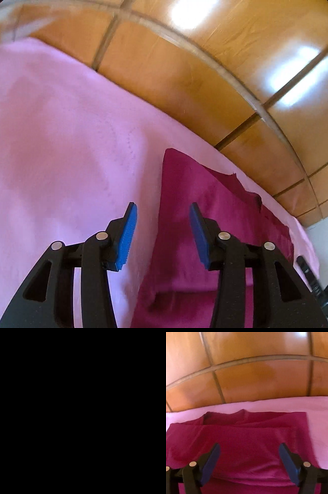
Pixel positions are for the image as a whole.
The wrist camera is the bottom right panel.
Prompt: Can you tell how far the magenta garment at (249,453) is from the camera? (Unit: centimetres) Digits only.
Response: 15.5

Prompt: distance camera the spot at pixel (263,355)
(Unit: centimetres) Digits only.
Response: 31.2

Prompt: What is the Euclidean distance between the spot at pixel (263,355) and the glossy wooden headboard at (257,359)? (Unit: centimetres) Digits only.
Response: 2.7

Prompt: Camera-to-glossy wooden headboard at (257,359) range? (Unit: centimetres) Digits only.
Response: 32.2

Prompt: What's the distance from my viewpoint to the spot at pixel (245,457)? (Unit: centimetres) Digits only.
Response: 15.0

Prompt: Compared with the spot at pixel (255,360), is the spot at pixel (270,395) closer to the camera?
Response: no

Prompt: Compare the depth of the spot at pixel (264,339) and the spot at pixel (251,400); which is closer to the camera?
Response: spot at pixel (264,339)

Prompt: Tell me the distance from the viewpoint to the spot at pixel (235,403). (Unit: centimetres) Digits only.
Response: 40.4

